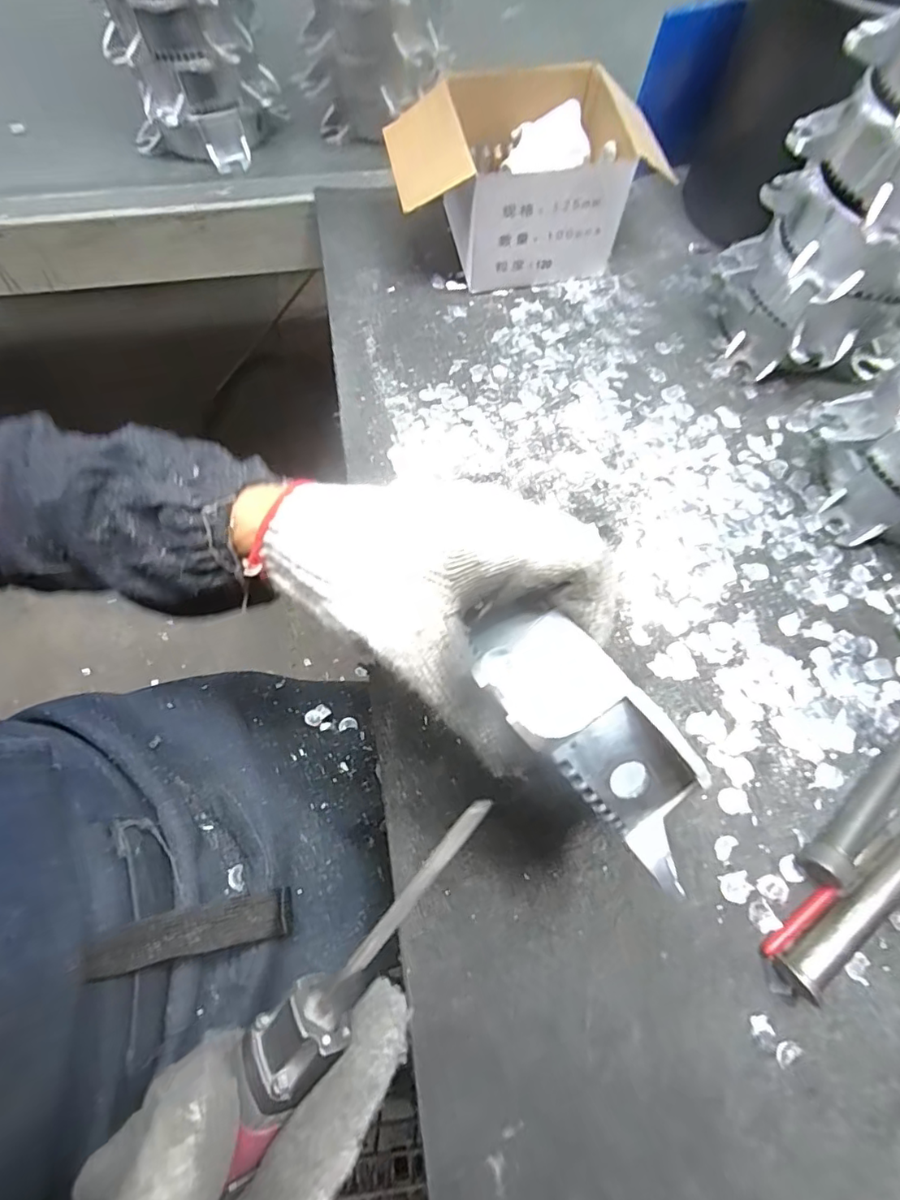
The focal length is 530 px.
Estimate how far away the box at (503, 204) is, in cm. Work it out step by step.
Edge pixels: (392, 177), (677, 178)
Actual span ≈ 25.5 cm
Span in pixels = √((677 − 392)² + (178 − 177)²) = 285 px
Depth = focal length × actual span ÷ span in pixels = 530 × 25.5 ÷ 285 = 47.4 cm
